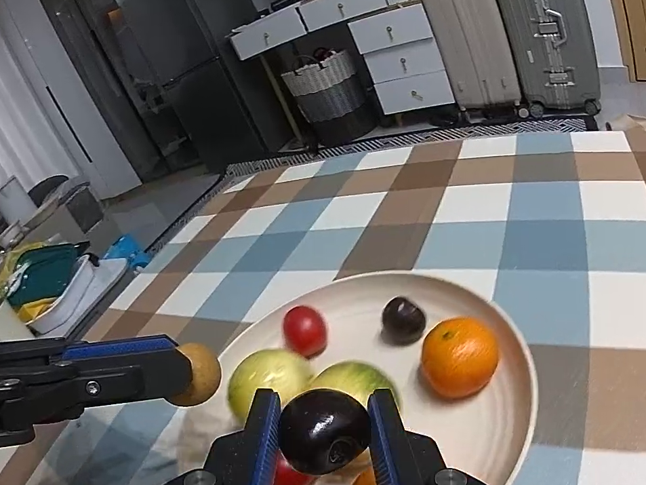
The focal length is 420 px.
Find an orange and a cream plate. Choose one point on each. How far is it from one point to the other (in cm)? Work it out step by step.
Orange: at (458, 359), depth ≈ 19.2 cm
Cream plate: at (480, 432), depth ≈ 18.6 cm
Offset in the image plane ≈ 3.8 cm
Depth offset = 19.2 - 18.6 = 0.6 cm
Total distance = √(offset in the image plane² + depth offset²) = √(3.8² + 0.6²) = 3.8 cm
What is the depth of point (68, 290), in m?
0.749
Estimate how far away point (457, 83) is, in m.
1.499
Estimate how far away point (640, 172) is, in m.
0.285
